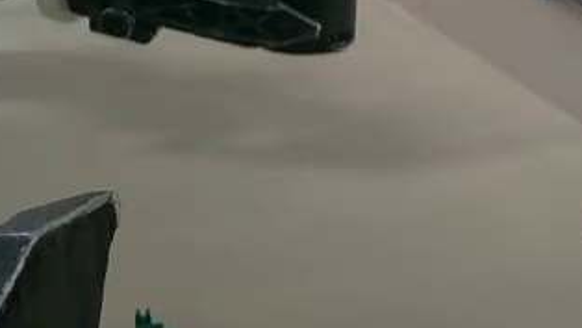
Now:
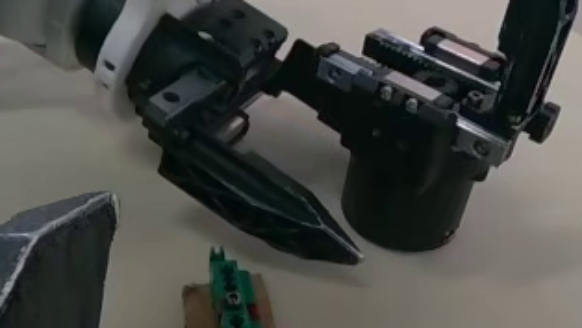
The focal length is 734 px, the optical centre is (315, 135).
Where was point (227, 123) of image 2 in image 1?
moved
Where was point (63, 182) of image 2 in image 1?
out of view
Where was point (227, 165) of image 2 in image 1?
moved
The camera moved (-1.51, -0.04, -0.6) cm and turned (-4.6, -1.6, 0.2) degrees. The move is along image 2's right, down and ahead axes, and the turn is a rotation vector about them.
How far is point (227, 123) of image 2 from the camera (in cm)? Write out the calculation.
Match in image 1: it moved, so can't triangulate
Depth by eye: about 25.4 cm
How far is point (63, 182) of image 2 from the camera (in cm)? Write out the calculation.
Match in image 1: out of view, so can't triangulate
Depth by eye: about 27.0 cm
